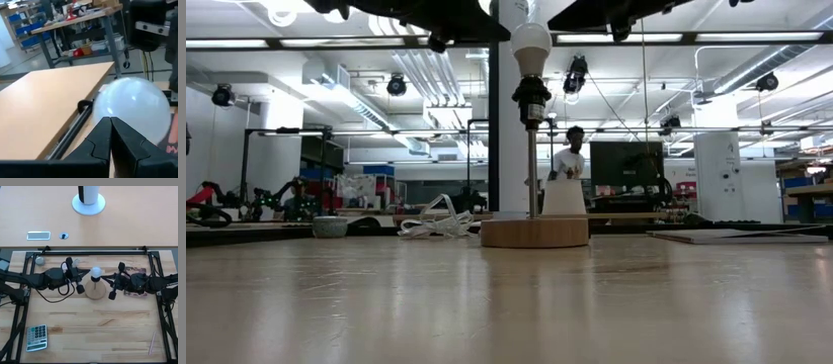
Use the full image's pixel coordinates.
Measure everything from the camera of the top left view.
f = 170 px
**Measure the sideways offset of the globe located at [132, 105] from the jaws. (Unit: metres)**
right by 0.018 m

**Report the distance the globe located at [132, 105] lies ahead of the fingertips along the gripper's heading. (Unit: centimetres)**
2.1 cm

